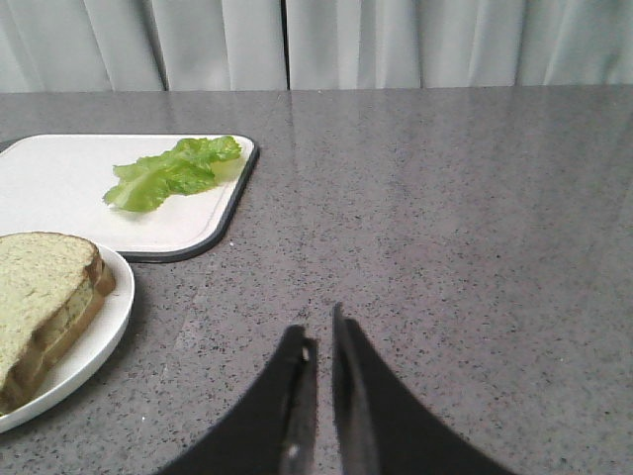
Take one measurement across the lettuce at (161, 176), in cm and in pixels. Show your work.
True size: about 14.3 cm
Edges: (103, 198), (239, 148)
Size in pixels = sqrt((239 - 103)^2 + (198 - 148)^2) = 145 px
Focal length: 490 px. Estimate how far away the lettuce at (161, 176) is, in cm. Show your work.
Depth = focal length * true size / size in pixels = 490 * 14.3 / 145 = 48.3 cm
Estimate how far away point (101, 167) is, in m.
0.542
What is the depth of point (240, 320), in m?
0.345
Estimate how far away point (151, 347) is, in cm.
32.7
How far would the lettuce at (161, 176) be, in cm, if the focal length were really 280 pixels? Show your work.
Depth = focal length * true size / size in pixels = 280 * 14.3 / 145 = 27.6 cm
